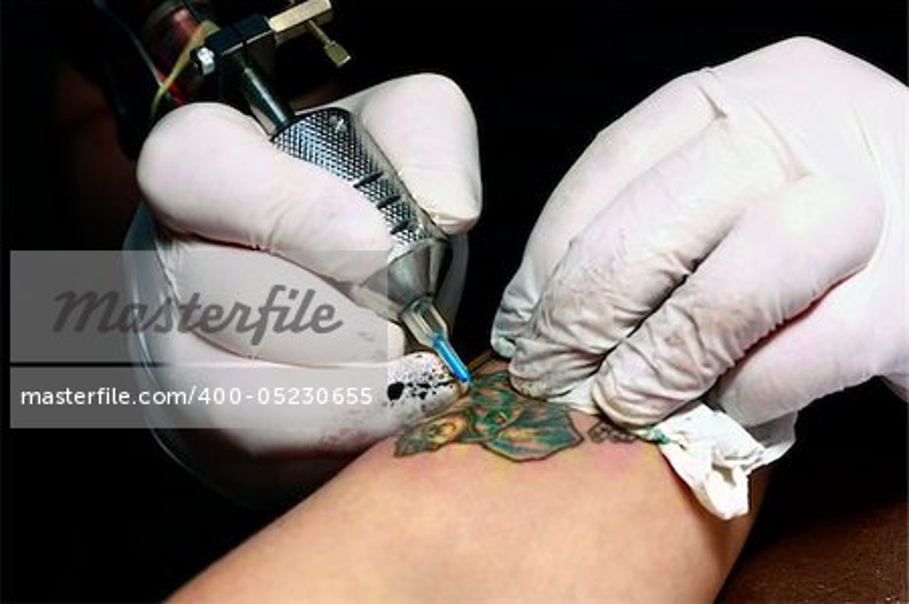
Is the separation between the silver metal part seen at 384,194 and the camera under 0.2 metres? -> nope
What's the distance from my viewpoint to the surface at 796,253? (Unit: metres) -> around 0.421 metres
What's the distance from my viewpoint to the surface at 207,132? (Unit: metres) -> around 0.461 metres
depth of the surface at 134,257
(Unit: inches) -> around 20.4 inches
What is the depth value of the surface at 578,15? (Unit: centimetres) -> around 55.0 centimetres
